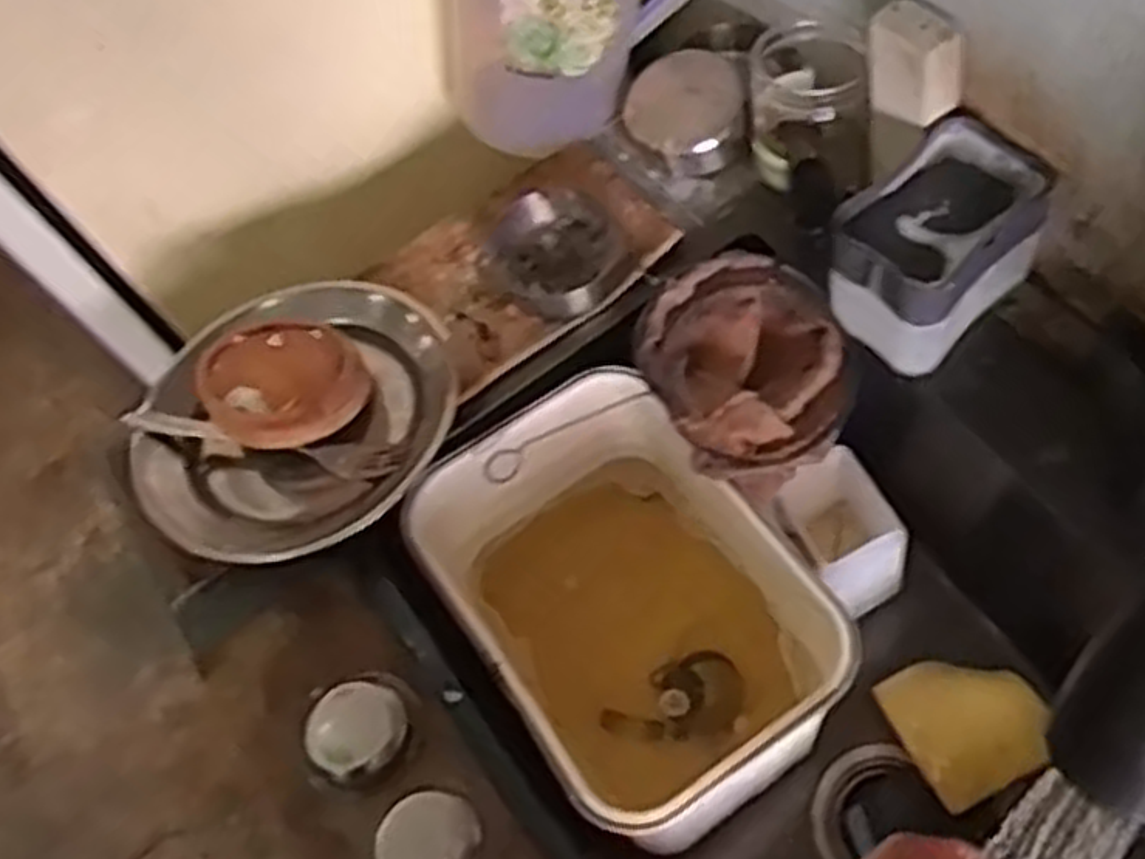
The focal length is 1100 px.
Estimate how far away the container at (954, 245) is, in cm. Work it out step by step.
Edges: (1025, 149), (847, 335)
True size: about 17.0 cm
Size in the image = sqrt((1025 - 847)^2 + (335 - 149)^2) = 257 px
Depth = focal length * true size / size in the image = 1100 * 17.0 / 257 = 72.8 cm
